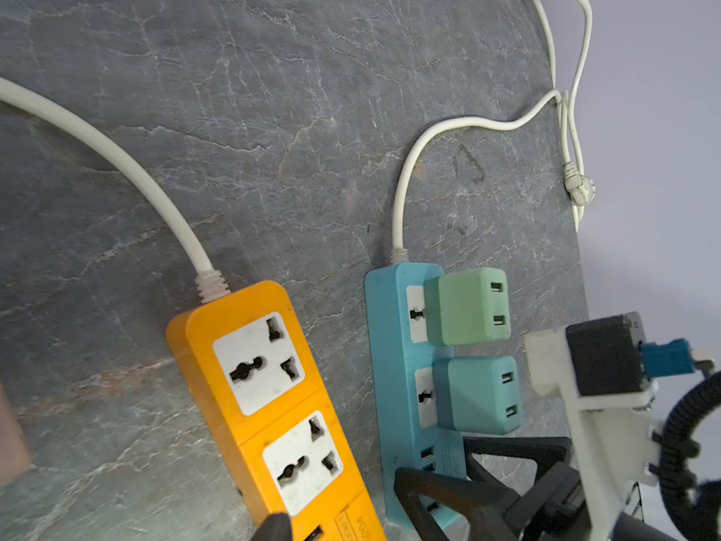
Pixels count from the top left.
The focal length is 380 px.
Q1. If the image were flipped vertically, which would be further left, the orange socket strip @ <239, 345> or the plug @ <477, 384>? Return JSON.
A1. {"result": "the orange socket strip"}

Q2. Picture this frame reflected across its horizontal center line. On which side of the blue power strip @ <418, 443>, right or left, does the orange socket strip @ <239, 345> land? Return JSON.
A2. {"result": "left"}

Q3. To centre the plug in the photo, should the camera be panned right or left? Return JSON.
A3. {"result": "right"}

